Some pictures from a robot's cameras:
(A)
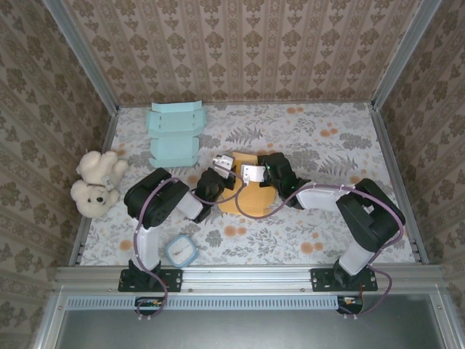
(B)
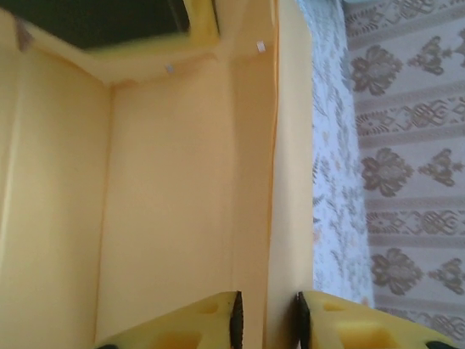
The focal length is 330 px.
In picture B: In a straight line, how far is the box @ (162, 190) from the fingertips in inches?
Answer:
3.4
